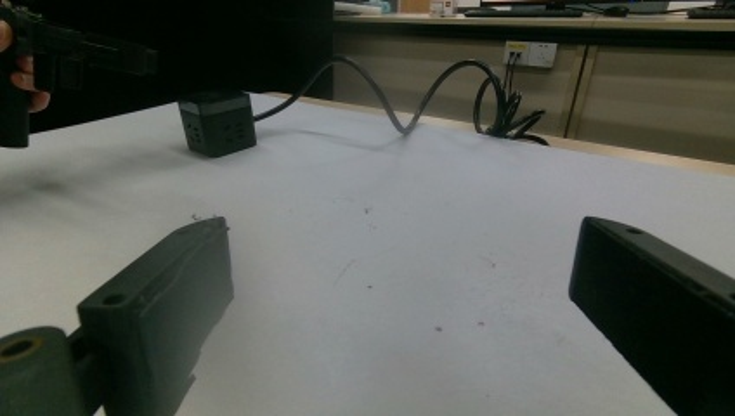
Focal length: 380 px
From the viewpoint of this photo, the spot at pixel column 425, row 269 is 23 cm away.
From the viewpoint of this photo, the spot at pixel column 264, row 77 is 114 cm away.
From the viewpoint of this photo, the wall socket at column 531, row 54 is 133 cm away.
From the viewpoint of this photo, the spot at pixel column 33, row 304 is 21 cm away.
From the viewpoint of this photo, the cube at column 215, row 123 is 38 cm away.
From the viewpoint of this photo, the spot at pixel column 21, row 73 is 29 cm away.
